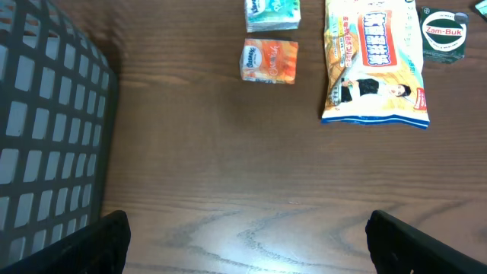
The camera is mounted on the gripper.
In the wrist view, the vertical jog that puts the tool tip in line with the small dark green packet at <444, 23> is 65 millimeters up.
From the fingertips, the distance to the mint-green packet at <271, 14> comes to 309 millimeters.
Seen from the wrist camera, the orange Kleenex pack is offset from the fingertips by 32 millimeters right.
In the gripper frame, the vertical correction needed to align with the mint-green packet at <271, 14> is 74 millimeters up.
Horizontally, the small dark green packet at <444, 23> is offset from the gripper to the right.
